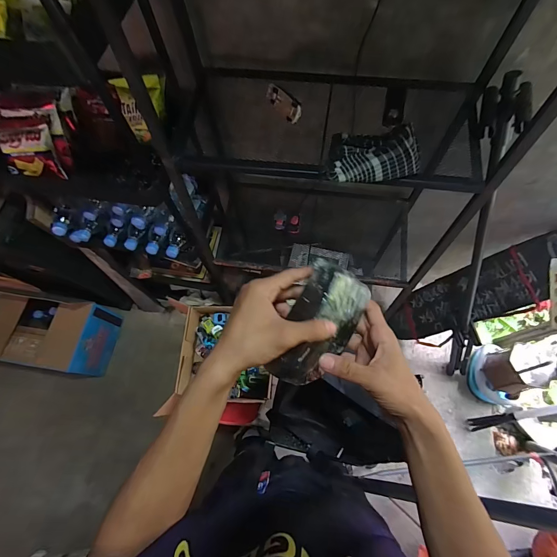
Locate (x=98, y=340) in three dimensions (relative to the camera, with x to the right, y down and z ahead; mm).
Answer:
(-750, 257, 1333)

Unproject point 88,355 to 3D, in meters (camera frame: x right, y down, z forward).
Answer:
(-0.760, 0.307, 1.276)

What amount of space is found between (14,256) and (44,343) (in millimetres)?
340

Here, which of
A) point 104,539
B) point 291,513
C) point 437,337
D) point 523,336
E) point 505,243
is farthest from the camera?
point 437,337

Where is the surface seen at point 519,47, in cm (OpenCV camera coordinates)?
(42.2, -40.5, 55.8)

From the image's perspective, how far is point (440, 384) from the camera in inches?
54.40

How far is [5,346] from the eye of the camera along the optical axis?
1.222 metres

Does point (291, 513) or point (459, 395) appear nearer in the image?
point (291, 513)

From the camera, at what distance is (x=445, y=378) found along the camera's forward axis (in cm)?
138.5

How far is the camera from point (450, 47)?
1.918 ft

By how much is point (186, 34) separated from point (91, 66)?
0.778ft

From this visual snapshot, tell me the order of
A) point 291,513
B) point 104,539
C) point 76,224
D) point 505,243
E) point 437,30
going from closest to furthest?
1. point 104,539
2. point 291,513
3. point 437,30
4. point 76,224
5. point 505,243

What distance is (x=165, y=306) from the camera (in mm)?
1487

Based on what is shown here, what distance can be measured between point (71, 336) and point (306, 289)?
4.055ft

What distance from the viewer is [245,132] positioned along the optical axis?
0.858 m

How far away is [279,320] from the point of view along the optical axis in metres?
0.300

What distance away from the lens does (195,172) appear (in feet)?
3.278

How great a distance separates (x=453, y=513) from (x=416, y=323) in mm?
1137

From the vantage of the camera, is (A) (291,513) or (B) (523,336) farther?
(B) (523,336)

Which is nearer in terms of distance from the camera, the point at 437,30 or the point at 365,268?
the point at 437,30

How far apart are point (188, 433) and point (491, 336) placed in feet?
5.403

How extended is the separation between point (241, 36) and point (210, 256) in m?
0.518

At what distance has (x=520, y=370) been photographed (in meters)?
1.151
